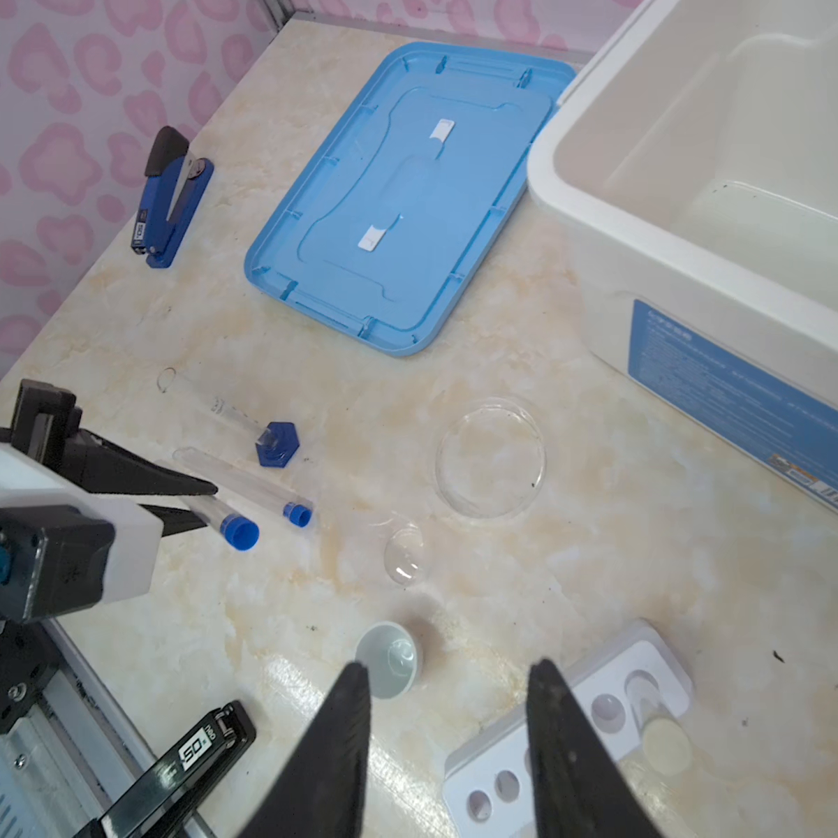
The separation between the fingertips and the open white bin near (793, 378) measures 20.9 centimeters.
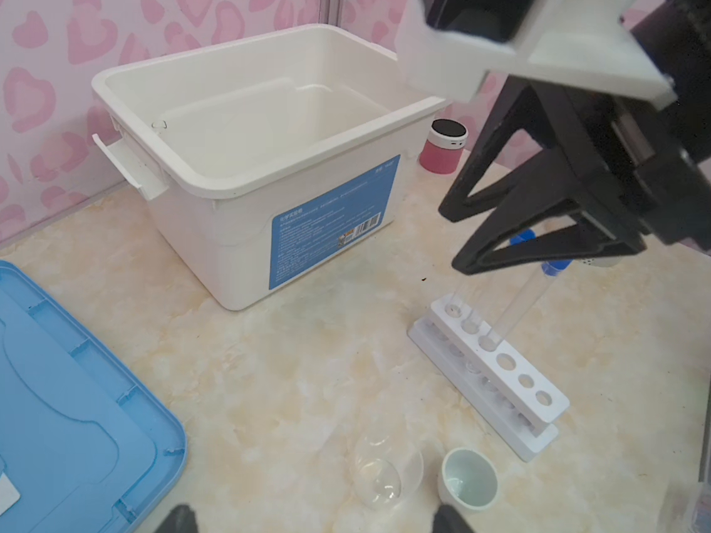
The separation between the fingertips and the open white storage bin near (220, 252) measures 31.2 centimeters.
